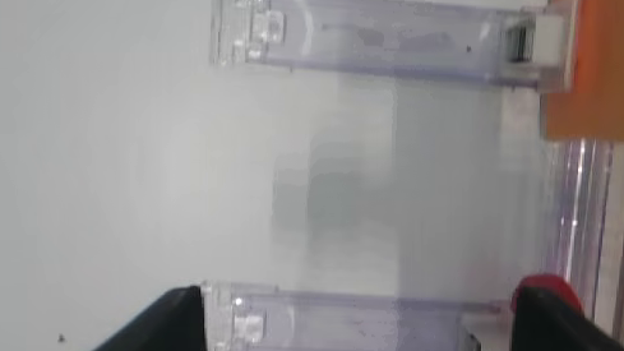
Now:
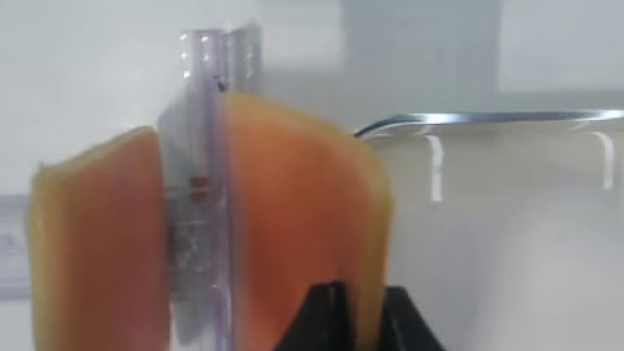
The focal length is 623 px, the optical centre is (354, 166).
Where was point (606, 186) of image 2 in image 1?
out of view
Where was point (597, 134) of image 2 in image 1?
out of view
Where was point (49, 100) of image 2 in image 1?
out of view
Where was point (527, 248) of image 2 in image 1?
out of view
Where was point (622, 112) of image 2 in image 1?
out of view
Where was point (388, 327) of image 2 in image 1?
on the gripper
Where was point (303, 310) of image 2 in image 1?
on the gripper
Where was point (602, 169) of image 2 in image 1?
out of view
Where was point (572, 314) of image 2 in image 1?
out of view
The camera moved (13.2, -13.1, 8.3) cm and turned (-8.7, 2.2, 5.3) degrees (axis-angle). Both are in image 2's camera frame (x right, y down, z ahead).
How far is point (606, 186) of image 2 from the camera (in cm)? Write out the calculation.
Same point in image 1: out of view, so can't triangulate
Depth by eye: about 21.5 cm
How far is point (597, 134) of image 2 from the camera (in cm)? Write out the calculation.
Same point in image 1: out of view, so can't triangulate
Depth by eye: about 21.0 cm
